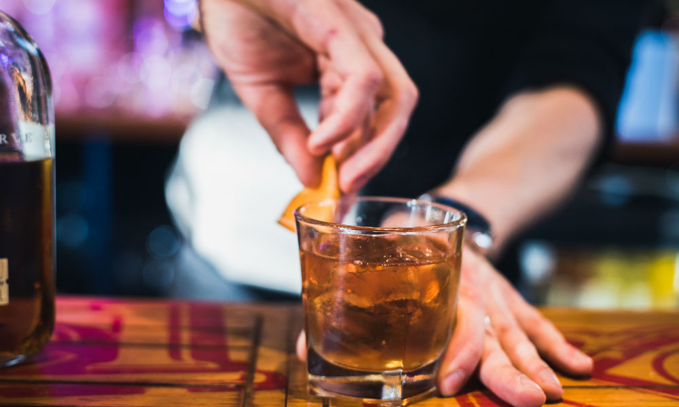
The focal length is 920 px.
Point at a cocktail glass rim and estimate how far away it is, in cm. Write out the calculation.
Position in the image: (390, 230)
Edge pixels: (294, 212), (465, 219)
Apparent span = sqrt((465 - 294)^2 + (219 - 212)^2) = 171 px
True span: about 8.9 cm
Distance = focal length * true span / apparent span = 920 * 8.9 / 171 = 47.9 cm
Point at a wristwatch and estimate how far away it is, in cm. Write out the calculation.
Position in the image: (473, 224)
Edge pixels: (424, 193), (492, 245)
Apparent span = sqrt((492 - 424)^2 + (245 - 193)^2) = 86 px
True span: about 5.5 cm
Distance = focal length * true span / apparent span = 920 * 5.5 / 86 = 58.8 cm
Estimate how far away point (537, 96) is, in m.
0.877
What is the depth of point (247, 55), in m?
0.557
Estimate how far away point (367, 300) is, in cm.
46.3
